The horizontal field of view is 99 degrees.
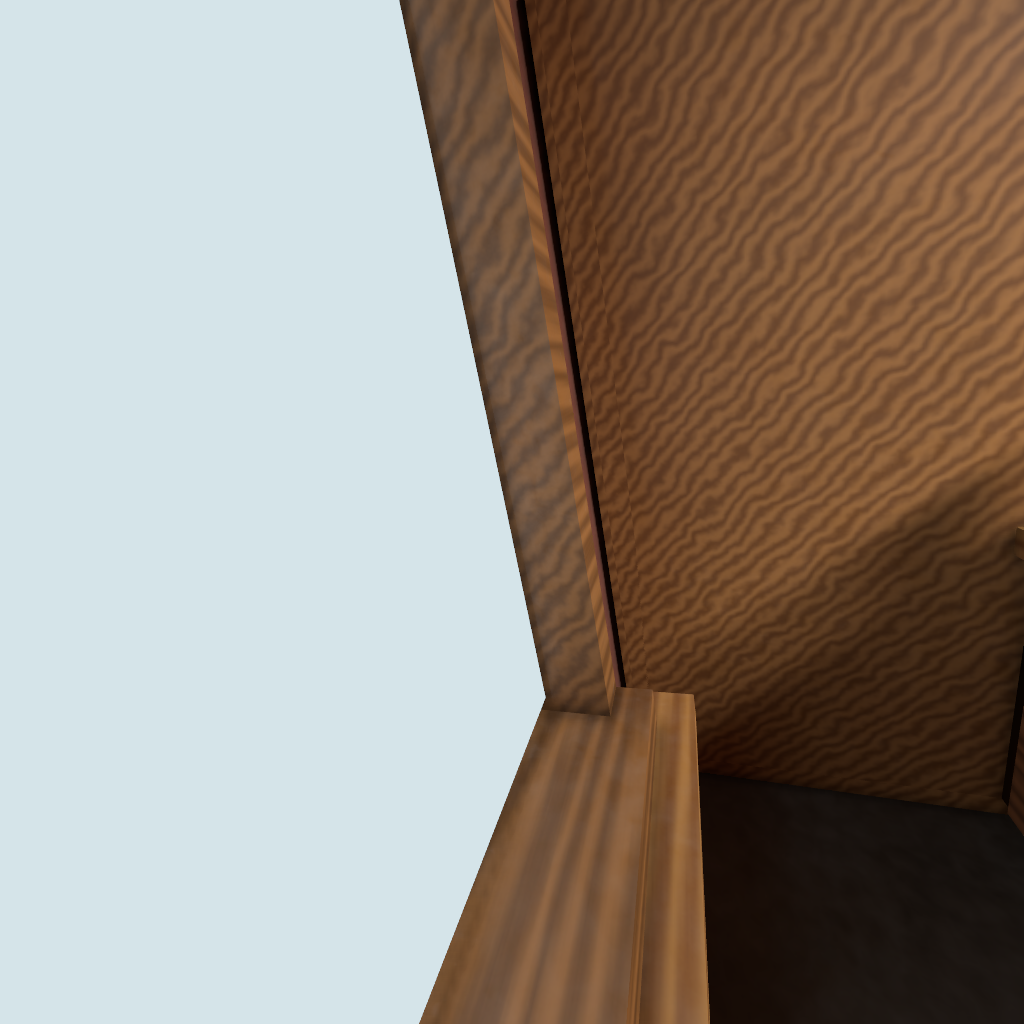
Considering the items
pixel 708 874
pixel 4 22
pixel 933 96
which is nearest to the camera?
pixel 4 22

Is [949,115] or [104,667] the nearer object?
[104,667]

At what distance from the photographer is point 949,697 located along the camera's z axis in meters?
1.023

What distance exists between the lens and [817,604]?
1.056 metres

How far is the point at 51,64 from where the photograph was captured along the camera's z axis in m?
0.226

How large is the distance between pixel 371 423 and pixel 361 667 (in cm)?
23.4

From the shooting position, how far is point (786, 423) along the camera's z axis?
956mm

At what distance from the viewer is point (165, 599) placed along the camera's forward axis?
0.255 metres

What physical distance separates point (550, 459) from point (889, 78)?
34.79 inches

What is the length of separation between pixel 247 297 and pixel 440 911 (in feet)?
2.056

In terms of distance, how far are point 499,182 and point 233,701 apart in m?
0.654

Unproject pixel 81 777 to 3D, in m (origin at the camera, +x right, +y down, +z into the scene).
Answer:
(-0.214, 0.132, 0.215)

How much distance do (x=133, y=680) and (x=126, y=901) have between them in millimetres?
112

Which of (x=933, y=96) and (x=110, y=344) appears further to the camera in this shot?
(x=933, y=96)

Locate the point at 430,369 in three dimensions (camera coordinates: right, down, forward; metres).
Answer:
(-0.103, -0.179, 0.545)

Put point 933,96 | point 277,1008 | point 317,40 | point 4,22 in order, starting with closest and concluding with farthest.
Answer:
point 4,22 < point 277,1008 < point 317,40 < point 933,96

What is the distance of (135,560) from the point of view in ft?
0.797

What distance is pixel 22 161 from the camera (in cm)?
21.3

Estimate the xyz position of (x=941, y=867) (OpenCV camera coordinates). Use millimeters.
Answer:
(981, 812, 991)

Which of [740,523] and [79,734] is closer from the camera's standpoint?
[79,734]

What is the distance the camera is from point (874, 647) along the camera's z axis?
104.4 centimetres

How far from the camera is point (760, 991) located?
86.0 cm

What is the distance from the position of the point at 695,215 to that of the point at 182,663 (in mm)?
1105
